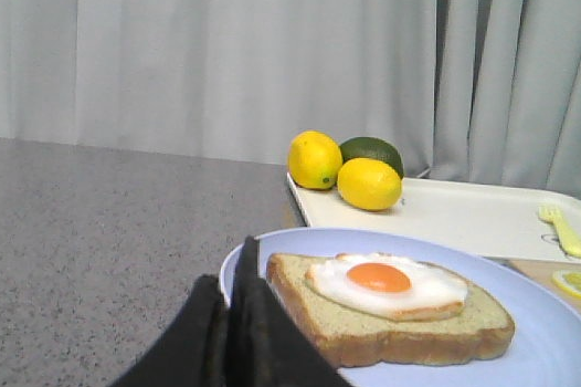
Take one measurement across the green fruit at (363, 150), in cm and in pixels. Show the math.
True size ≈ 7.6 cm
Opposite edges: (342, 144), (402, 161)
Size in pixels = √((402 - 342)² + (161 - 144)²) = 62 px
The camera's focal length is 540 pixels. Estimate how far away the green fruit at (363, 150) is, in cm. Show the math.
Depth = focal length · true size / size in pixels = 540 · 7.6 / 62 = 66.2 cm
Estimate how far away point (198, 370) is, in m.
0.079
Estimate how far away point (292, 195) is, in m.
0.655
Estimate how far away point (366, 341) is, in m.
0.303
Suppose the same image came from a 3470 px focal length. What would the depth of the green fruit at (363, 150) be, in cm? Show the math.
Depth = focal length · true size / size in pixels = 3470 · 7.6 / 62 = 425.4 cm
